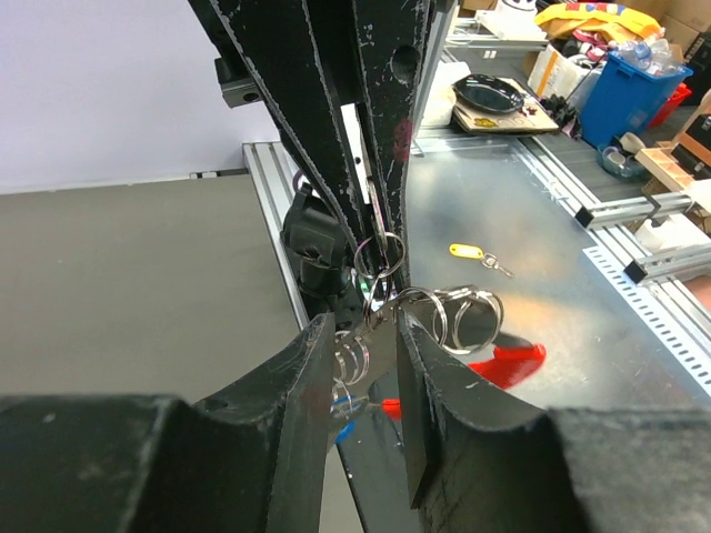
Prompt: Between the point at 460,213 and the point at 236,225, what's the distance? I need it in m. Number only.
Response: 0.347

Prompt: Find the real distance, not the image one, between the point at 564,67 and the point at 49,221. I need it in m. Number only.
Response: 2.937

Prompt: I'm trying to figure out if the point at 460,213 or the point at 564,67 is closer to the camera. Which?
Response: point at 460,213

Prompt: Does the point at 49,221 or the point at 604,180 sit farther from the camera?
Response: point at 604,180

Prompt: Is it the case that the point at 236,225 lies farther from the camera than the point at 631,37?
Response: no

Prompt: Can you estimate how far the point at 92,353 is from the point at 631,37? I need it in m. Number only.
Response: 3.121

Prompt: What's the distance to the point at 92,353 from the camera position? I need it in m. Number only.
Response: 0.449

